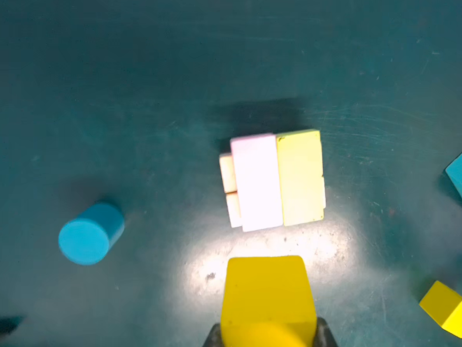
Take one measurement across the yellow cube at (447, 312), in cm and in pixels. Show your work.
Actual size: about 3.1 cm
Edges: (438, 324), (460, 296)
Size in the image = sqrt((460 - 438)^2 + (324 - 296)^2) = 36 px
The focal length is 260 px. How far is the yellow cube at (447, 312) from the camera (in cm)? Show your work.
Depth = focal length * actual size / size in the image = 260 * 3.1 / 36 = 22.4 cm
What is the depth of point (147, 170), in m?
0.194
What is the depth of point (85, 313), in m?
0.215
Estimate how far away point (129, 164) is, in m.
0.191
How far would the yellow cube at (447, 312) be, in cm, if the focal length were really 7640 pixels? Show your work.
Depth = focal length * actual size / size in the image = 7640 * 3.1 / 36 = 657.9 cm
